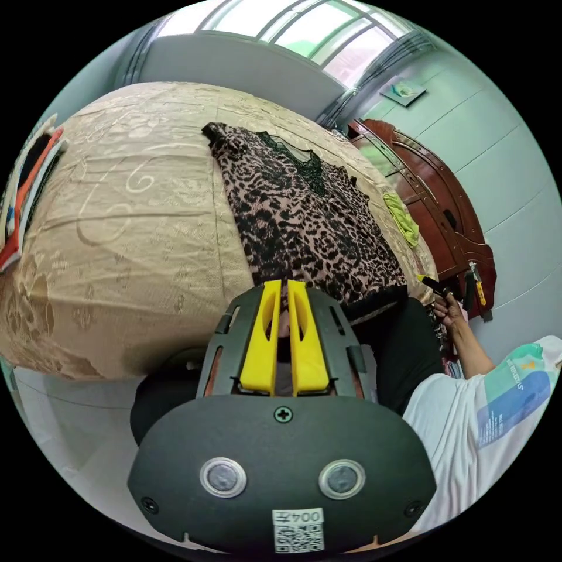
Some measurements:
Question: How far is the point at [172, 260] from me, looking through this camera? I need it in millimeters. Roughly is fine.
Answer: 209

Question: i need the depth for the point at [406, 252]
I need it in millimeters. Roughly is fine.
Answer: 862

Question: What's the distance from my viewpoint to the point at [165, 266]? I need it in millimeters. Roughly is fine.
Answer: 201

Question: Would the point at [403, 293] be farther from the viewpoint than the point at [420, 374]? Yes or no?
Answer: yes

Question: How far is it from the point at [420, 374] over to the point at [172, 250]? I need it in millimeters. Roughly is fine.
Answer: 716

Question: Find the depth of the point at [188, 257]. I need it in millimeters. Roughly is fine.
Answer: 225

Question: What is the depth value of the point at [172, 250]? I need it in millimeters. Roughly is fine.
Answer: 213

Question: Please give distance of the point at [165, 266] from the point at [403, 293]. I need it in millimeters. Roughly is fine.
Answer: 789

